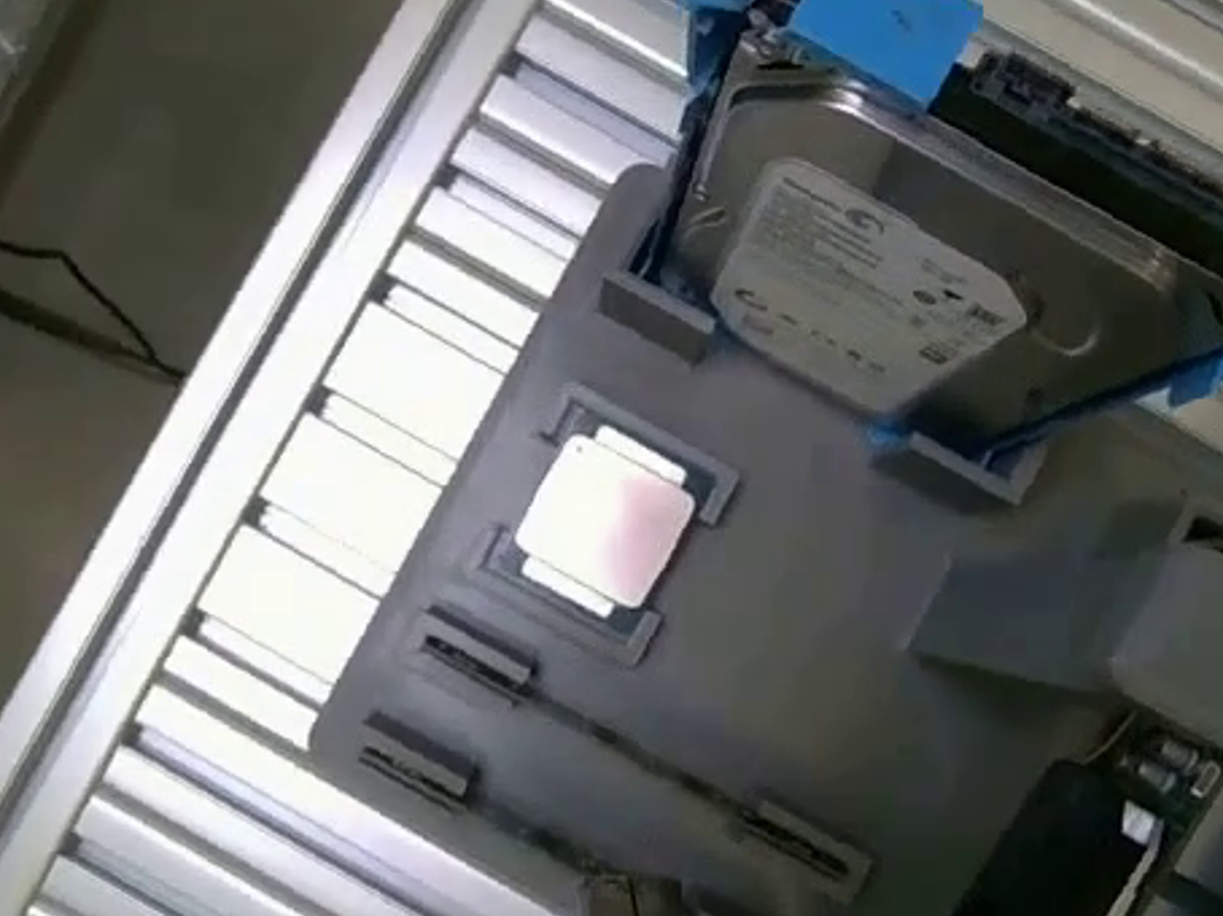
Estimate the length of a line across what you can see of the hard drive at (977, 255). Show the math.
Physical span ≈ 9.8 cm
Edge pixels: (713, 107), (1169, 362)
Span in the image = sqrt((1169 - 713)^2 + (362 - 107)^2) = 522 px
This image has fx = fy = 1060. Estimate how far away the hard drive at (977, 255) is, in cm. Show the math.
Depth = focal length * physical span / span in the image = 1060 * 9.8 / 522 = 19.9 cm
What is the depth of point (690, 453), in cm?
30.7
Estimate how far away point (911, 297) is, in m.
0.225
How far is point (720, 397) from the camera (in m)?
0.317
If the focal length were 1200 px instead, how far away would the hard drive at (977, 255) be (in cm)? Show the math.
Depth = focal length * physical span / span in the image = 1200 * 9.8 / 522 = 22.5 cm
